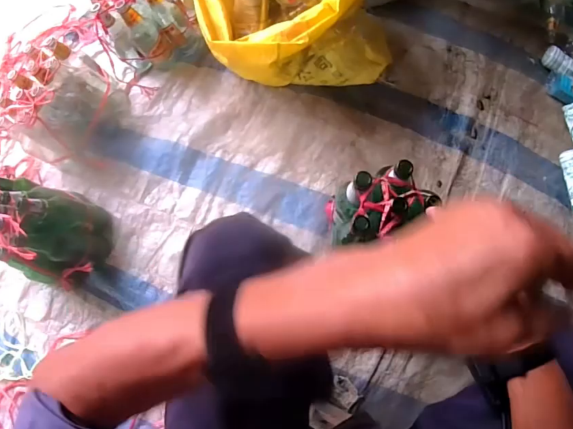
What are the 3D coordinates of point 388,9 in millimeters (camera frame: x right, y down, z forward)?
(266, -558, 1011)

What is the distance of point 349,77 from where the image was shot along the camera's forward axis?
0.877 meters

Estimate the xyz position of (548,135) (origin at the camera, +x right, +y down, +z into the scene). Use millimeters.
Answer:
(616, -212, 853)

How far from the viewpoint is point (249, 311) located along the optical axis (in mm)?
207

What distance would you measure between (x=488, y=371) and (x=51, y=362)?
38.9cm

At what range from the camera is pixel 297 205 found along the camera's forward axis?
0.856 metres

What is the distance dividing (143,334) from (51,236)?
2.108 ft

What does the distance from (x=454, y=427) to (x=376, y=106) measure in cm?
69.0

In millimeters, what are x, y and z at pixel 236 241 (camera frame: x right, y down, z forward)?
(-42, 23, 353)

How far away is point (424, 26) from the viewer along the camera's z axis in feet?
3.171

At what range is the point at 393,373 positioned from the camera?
774mm

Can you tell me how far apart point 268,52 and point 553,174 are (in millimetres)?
687

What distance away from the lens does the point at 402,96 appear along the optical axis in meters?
0.903

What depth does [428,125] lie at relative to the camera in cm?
88.4

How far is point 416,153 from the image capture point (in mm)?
870

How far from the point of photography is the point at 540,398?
299mm
